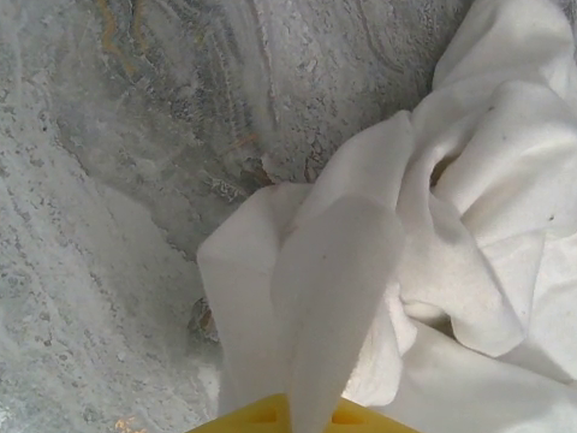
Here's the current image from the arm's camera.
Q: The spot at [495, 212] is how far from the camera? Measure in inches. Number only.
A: 6.9
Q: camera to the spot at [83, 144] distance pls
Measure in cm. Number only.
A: 16.6
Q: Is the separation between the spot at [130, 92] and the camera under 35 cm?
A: Yes
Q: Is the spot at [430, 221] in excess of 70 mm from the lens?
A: Yes
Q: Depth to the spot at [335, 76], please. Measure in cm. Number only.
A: 20.6
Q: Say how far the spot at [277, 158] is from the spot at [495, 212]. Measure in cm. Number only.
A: 8.9
